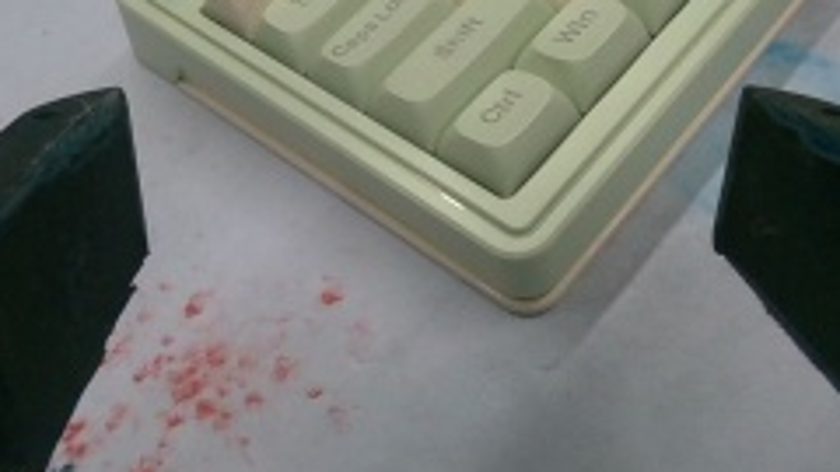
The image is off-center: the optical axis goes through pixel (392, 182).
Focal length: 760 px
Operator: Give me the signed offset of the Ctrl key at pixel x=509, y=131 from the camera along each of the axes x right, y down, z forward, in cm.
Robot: (2.1, -0.9, 13.7)
